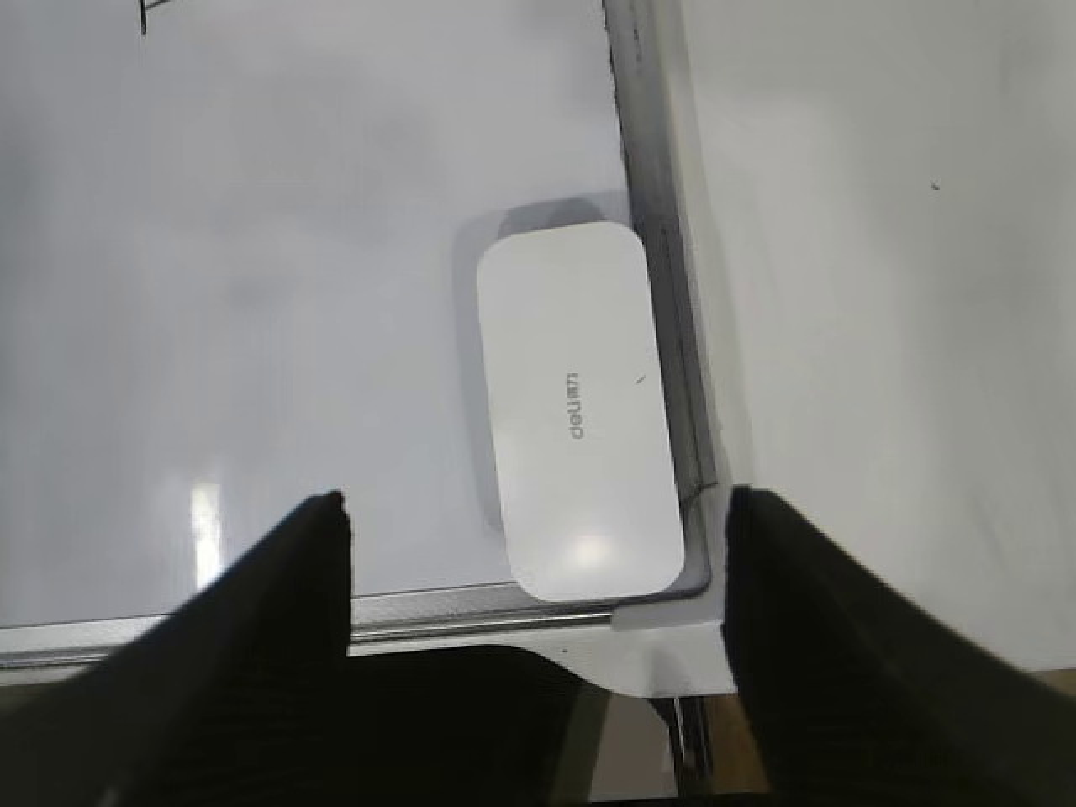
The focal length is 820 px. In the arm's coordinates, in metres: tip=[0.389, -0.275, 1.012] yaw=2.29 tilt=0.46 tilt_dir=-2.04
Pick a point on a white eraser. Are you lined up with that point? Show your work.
White eraser: pixel (579, 409)
Spot straight below the gripper: (612, 446)
Error right in the image ≈ -0.011 m
Error up in the image ≈ 0.013 m
Image right, in the arm's axes = (cos(yaw), sin(yaw)) = (cos(2.29), sin(2.29)) = (-0.659, 0.752)
Image up, in the arm's axes = (-sin(yaw), cos(yaw)) = (-0.752, -0.659)
Move = error right * image right + error up * image up = -0.011 * (-0.659, 0.752) + 0.013 * (-0.752, -0.659) = (-0.003, -0.017) m
Target = tip + move = (0.389, -0.275) + (-0.003, -0.017) = (0.386, -0.292) m
Length of the move = sqrt((-0.003)^2 + (-0.017)^2) = 0.017 m
Lined up (within 0.02 m)? 0.017 < 0.02, so yes
